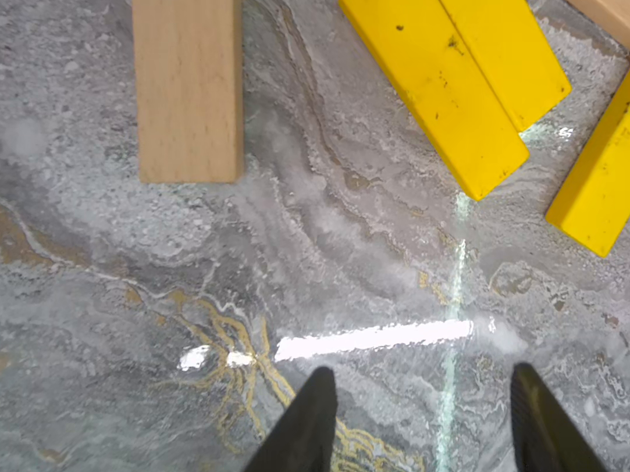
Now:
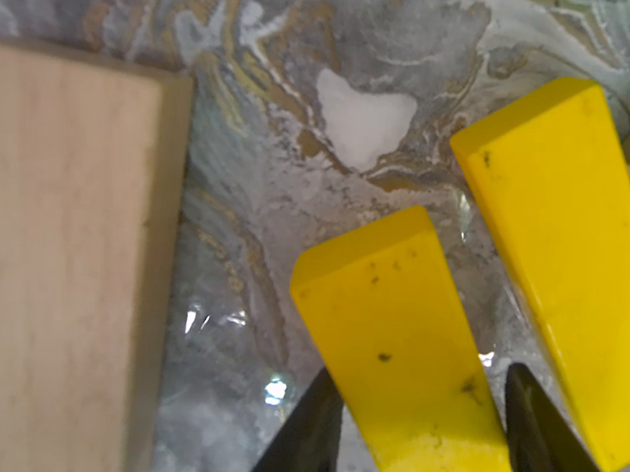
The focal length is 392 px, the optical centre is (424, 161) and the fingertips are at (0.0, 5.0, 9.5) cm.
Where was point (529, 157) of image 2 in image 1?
out of view
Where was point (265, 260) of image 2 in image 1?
[293, 18]
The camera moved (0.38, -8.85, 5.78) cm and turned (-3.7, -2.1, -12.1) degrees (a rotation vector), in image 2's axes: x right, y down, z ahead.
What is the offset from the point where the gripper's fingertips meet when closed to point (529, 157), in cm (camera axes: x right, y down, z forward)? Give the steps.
Match in image 1: out of view, so can't triangulate
Depth by eye ~ 7.6 cm
Right of the camera = (x - centre x) * depth / focal length = (529 - 424) * 7.6 / 392 = 2.0 cm
Down from the camera = (y - centre y) * depth / focal length = (157 - 161) * 7.6 / 392 = -0.1 cm
Offset = (right, down, depth) - fingertips = (2.0, -0.1, 7.6) - (0.0, 5.0, 9.5) = (2.0, -5.1, -1.9) cm
Between the fingers? no
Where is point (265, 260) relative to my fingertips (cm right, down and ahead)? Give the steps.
Match in image 1: (293, 18)
Lens distortion: small
With the camera's turn undone = (293, 18) rotated by (3.7, 2.1, 12.1) degrees = (341, -33)
Shift in y = -33 - 260 = -293 px
Pixels from centre = -33 - 161 = -194 px
Depth = (focal length * move down - pixels from centre * move ahead) / shift = (392 * (-8.85) - (-194) * 5.78) / (-293) = (-3469.2 - (-1121.32)) / (-293) = -2347.88 / (-293) = 8.0 cm
Right of the camera = (x - centre x) * depth / focal length = (265 - 424) * 8.0 / 392 = -3.2 cm
Down from the camera = (y - centre y) * depth / focal length = (260 - 161) * 8.0 / 392 = 2.0 cm
Offset = (right, down, depth) - fingertips = (-3.2, 2.0, 8.0) - (0.0, 5.0, 9.5) = (-3.2, -3.0, -1.5) cm
Between the fingers? no
